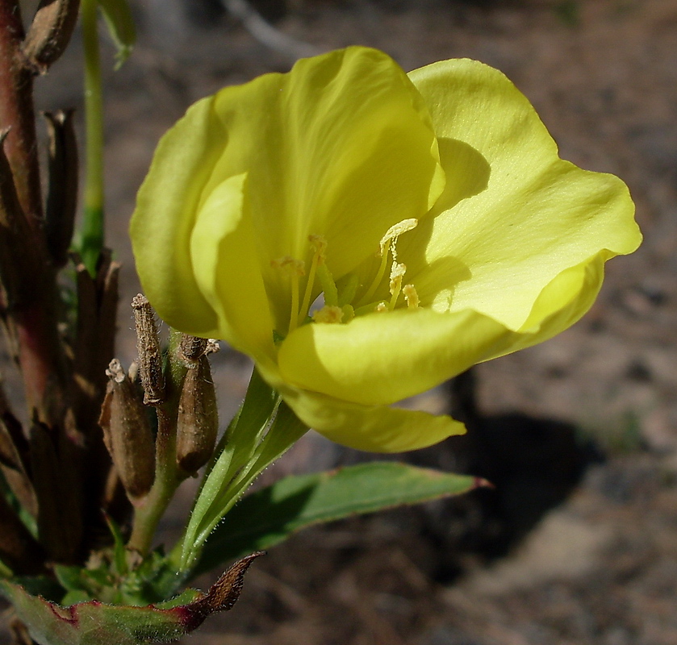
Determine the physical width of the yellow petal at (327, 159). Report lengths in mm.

36

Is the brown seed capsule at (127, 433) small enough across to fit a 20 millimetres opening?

Yes.

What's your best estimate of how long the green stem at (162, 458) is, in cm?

3.3

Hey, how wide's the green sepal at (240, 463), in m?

0.007

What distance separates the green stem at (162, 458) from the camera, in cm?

15.6

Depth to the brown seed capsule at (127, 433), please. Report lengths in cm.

15.3

